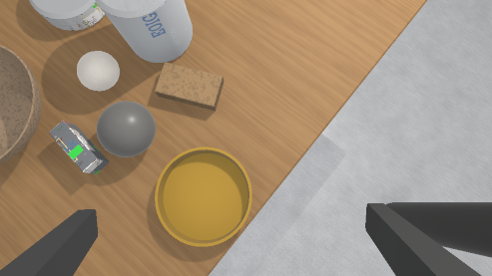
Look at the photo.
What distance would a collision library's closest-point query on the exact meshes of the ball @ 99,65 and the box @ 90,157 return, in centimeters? 4
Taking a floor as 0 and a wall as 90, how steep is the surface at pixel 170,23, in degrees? 90
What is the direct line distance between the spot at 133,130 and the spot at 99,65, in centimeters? 8
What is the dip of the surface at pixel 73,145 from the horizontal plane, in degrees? 0
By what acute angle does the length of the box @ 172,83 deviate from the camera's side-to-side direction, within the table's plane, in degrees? 15
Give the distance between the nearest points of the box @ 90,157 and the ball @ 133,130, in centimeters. 1
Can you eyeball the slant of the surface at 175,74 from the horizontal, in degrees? 0
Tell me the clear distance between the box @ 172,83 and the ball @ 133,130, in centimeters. 2
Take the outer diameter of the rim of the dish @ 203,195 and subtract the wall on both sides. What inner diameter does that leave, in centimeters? 9
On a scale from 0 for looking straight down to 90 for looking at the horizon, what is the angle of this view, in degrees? 10
